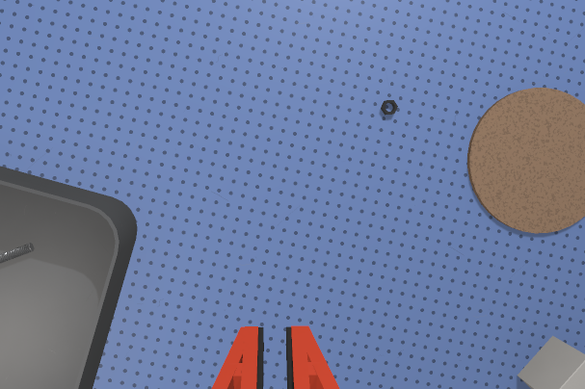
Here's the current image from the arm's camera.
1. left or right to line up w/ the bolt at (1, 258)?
Left.
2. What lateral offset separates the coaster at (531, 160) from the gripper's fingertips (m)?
Right 0.183 m.
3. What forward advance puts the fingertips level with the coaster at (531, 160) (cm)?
22.4 cm.
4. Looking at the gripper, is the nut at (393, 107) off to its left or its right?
Right.
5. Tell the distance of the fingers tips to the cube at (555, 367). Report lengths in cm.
30.7 cm.
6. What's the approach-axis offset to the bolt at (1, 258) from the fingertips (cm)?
16.8 cm.
